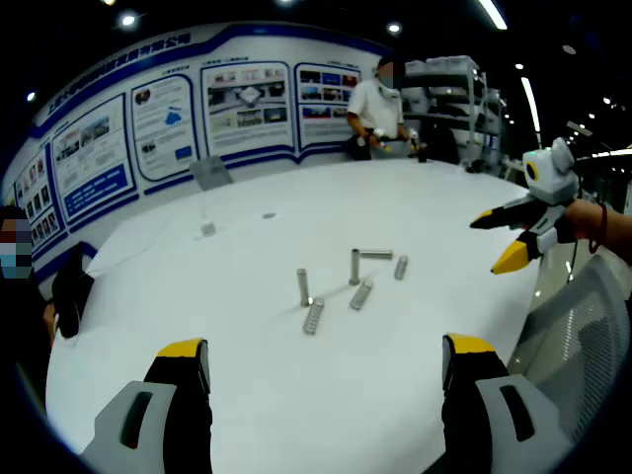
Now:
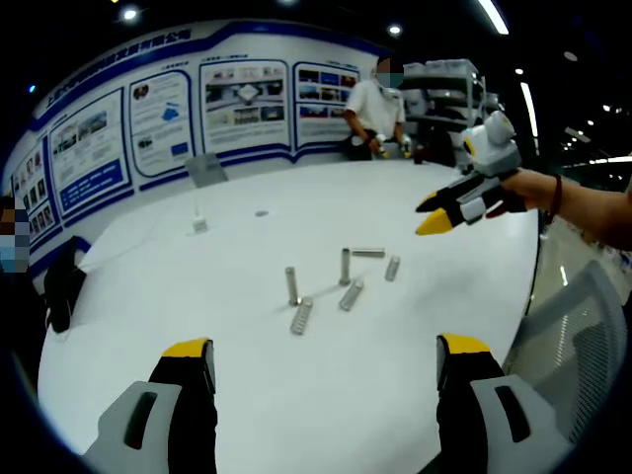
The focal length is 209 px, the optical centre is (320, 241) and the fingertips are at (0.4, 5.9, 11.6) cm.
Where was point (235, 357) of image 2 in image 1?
[246, 359]
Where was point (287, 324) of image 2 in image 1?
[299, 324]
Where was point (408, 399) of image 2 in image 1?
[415, 398]
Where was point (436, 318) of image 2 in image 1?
[443, 315]
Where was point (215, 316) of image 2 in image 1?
[223, 318]
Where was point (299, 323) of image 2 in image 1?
[311, 323]
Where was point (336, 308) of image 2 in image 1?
[347, 308]
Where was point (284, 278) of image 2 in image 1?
[296, 280]
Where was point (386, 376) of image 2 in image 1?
[395, 374]
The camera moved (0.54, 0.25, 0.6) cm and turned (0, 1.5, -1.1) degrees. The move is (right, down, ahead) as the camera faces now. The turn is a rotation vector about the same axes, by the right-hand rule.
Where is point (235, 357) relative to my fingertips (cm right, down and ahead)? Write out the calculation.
Match in image 1: (246, 359)
Lens distortion: too large to triangulate
Depth ≈ 19.8 cm
Right of the camera ≈ -9.7 cm
Down from the camera ≈ 13.2 cm
Offset = (right, down, depth) − fingertips = (-9.7, 13.2, 19.8) − (0.4, 5.9, 11.6) = (-10.1, 7.3, 8.2) cm
Would the fingertips close on that exact spot? no
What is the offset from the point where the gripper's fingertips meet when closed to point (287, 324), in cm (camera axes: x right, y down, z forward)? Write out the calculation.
Match in image 1: (299, 324)
Lens distortion: small
Without the rotation = (299, 324) rotated by (0, -1.5, 1.1) degrees = (292, 324)
Disparity in x = 292 − 287 = 5 px, too small to triangulate
Depth ≈ 24.6 cm
Right of the camera ≈ -4.1 cm
Down from the camera ≈ 10.3 cm
Offset = (right, down, depth) − fingertips = (-4.1, 10.3, 24.6) − (0.4, 5.9, 11.6) = (-4.5, 4.4, 13.0) cm
Would the fingertips close on that exact spot? no
